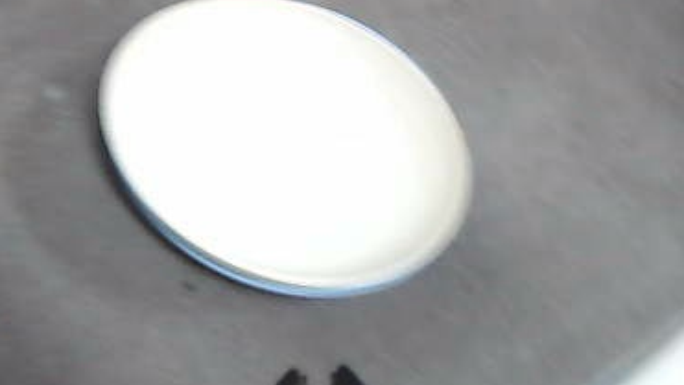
Q1. what is distance of the white plate at column 284, row 140 to the camera
A. 19.0 inches B. 27.9 inches
A1. A. 19.0 inches

Q2. Please work out how wide the white plate at column 284, row 140 is.
A. 15.9 inches B. 8.5 inches
A2. B. 8.5 inches

